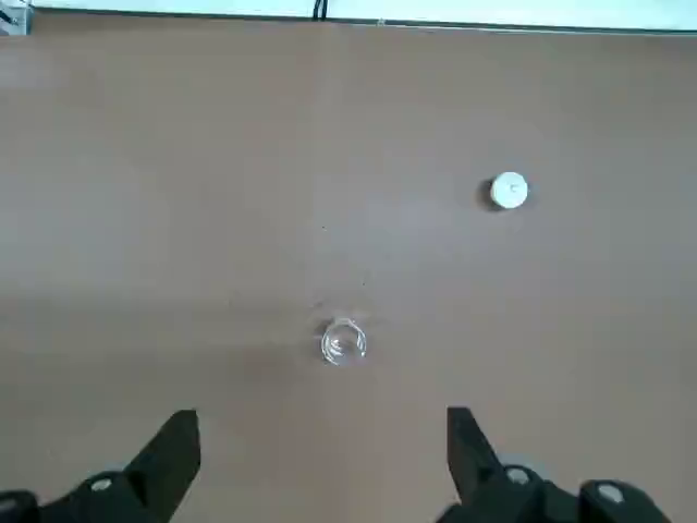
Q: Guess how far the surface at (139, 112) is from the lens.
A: 61.6 centimetres
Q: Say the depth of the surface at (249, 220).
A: 62.4 centimetres
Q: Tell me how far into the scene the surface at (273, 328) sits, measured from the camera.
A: 62.7 centimetres
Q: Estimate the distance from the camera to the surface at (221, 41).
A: 62.0 centimetres
